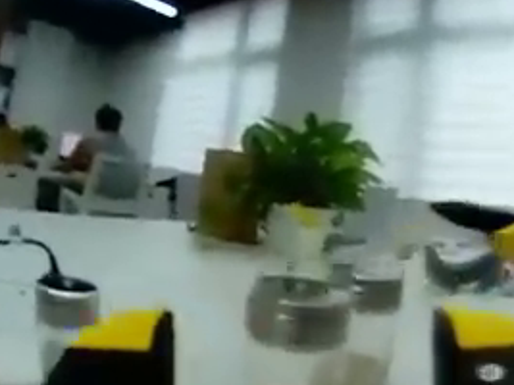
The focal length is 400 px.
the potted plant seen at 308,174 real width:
35 cm
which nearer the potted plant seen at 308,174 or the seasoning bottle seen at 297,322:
The seasoning bottle
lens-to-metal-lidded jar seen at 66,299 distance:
20 cm
